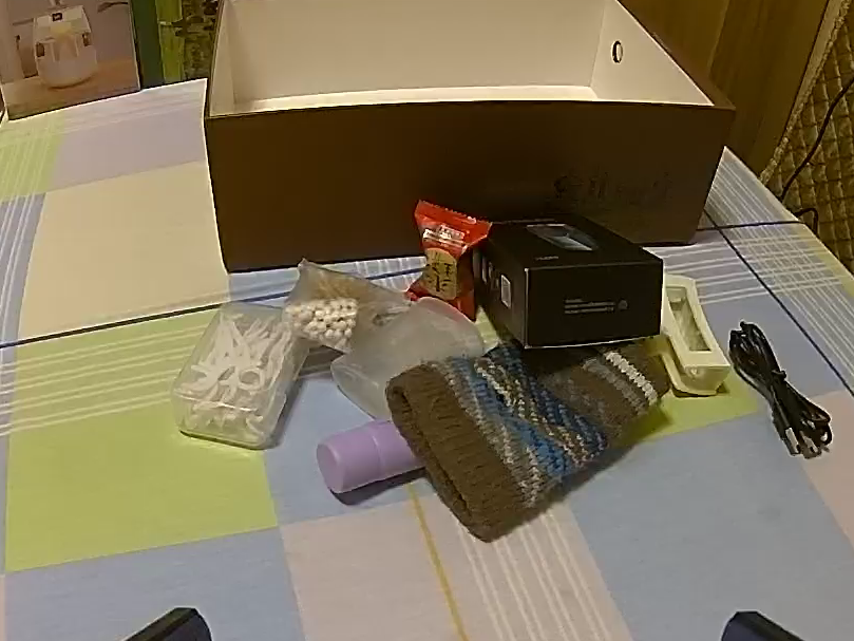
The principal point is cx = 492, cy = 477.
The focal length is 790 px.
so where's the white hair clip relative to the camera? x, y, z please, in millimetres, axes x right, y down, z forward. Answer: (141, -51, 477)
Express the location of the lilac tube relative to the camera as a 3D vector in millimetres, with the axes being x right, y down, z forward. Answer: (-50, 17, 396)
Output the position of the striped knit sock relative to the camera: x, y, z in millimetres, axes x right, y down, z forward. Answer: (27, -1, 411)
Along the camera axes (x right, y down, z forward), how far is the red snack packet from the camera in each direction? Give signed values in millimetres. Answer: (-9, -102, 476)
